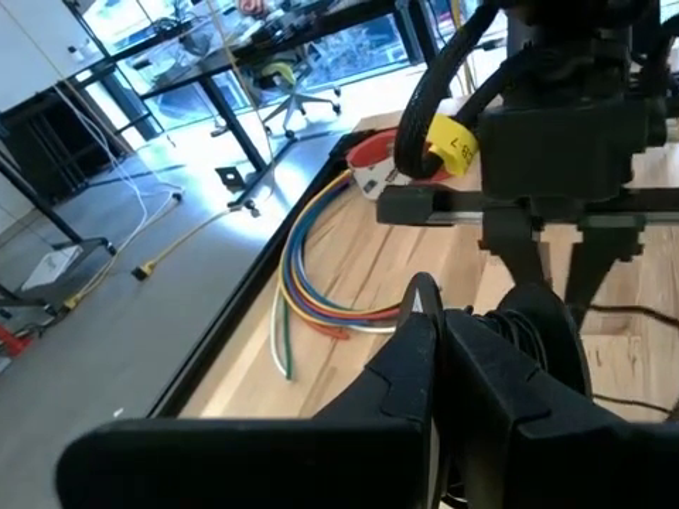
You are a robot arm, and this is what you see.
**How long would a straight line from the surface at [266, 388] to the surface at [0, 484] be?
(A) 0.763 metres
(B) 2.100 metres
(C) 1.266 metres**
(B)

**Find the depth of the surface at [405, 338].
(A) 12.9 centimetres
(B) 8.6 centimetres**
(B)

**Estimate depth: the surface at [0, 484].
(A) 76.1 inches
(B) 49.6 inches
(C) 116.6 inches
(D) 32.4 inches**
(A)

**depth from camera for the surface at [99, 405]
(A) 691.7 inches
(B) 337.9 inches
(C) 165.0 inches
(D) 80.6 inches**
(D)

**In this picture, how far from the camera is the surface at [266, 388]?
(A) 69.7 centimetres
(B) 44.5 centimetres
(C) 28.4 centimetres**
(B)

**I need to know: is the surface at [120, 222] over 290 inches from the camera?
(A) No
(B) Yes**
(A)

